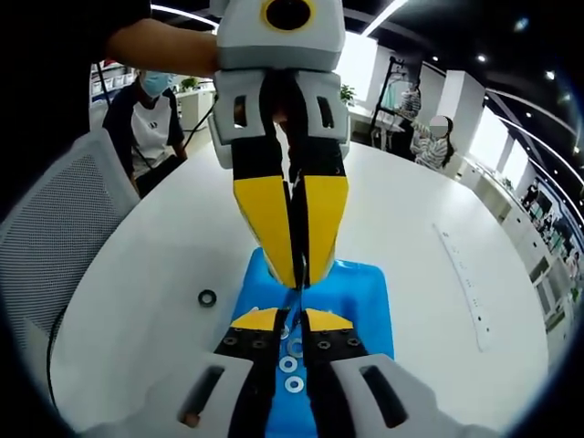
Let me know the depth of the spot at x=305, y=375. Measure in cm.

12.8

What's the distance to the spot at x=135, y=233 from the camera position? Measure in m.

0.208

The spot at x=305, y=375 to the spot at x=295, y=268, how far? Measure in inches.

4.9

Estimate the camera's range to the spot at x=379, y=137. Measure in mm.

1998

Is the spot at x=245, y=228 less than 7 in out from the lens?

Nope

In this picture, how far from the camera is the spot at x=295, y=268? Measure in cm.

7.6

